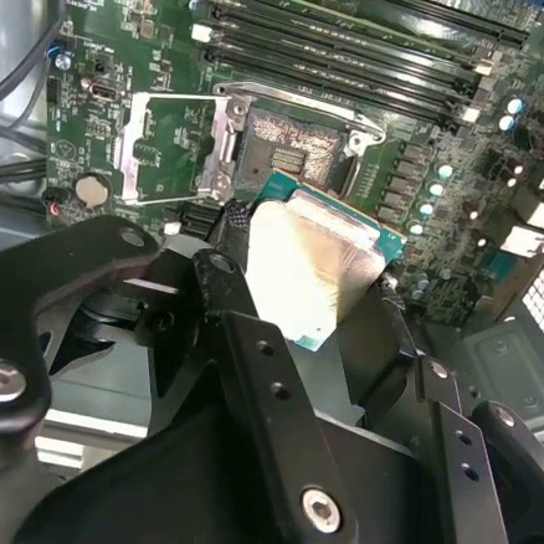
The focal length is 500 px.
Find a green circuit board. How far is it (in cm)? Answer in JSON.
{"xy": [437, 80], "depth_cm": 26.7}
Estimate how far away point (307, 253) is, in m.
0.14
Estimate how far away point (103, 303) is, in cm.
10.0
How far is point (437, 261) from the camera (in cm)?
33.8
